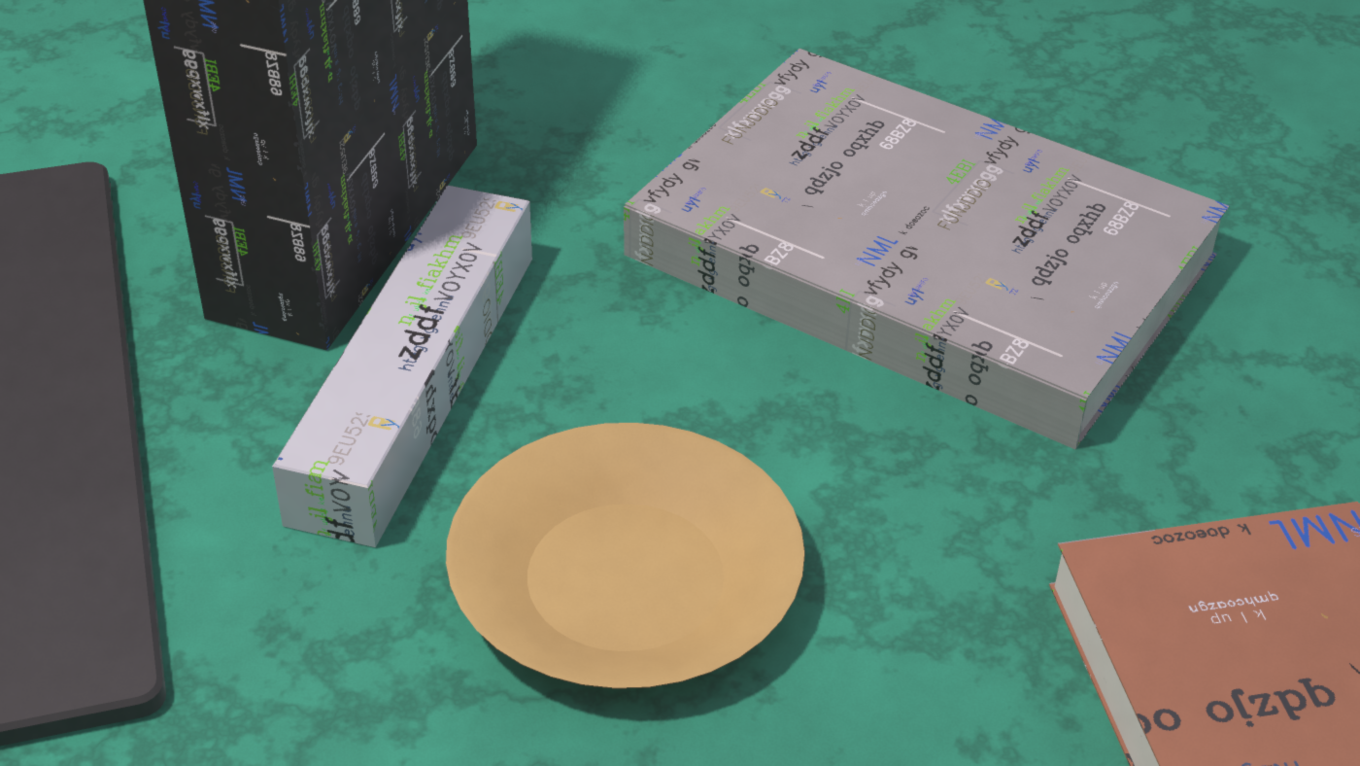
Query: Camera distance of pixel [1198, 698]?
Result: 72.5 centimetres
Query: Depth reading at the plate seen at [625, 555]?
Result: 80.1 centimetres
Query: distance the book seen at [930, 241] and the plate seen at [625, 555]
Result: 22.3 centimetres
Query: Pixel [1348, 706] — depth?
Result: 72.4 centimetres
Query: Can you tell me whether pixel [1120, 601] or pixel [536, 250] is closer to the camera?
Result: Pixel [1120, 601]
Query: Between pixel [1198, 698] and the box seen at [403, 368], what's the distance?
Result: 34.7 centimetres
